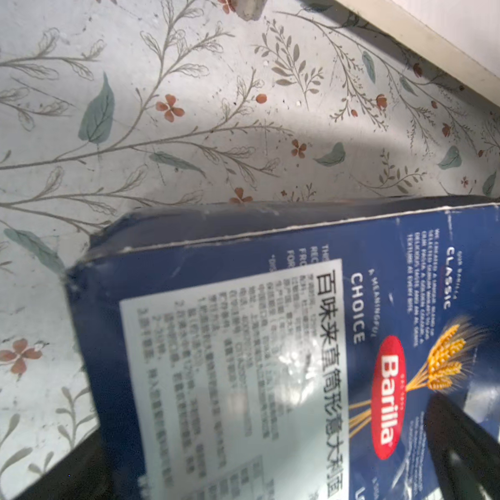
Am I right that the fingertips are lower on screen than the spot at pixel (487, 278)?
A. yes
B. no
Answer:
A.
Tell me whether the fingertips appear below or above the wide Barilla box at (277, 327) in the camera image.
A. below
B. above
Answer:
A.
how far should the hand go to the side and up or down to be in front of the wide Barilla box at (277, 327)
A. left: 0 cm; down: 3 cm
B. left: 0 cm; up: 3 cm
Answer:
B.
